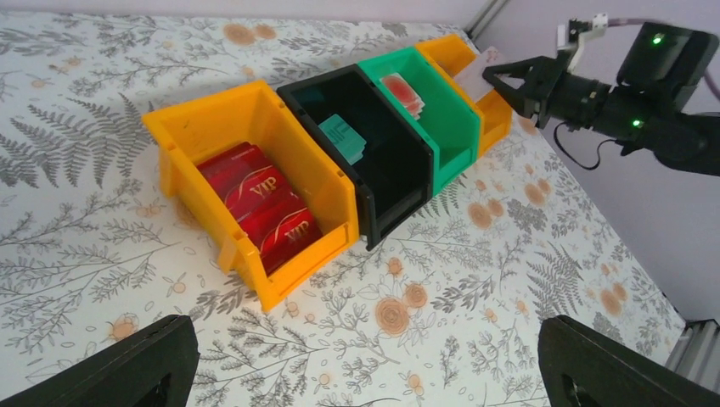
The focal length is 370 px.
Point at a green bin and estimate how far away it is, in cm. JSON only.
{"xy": [446, 126], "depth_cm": 52.0}
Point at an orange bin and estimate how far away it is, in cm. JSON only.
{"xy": [203, 126], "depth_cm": 33.1}
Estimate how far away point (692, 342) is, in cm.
60.4
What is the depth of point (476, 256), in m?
0.48
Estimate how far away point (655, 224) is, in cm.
67.1
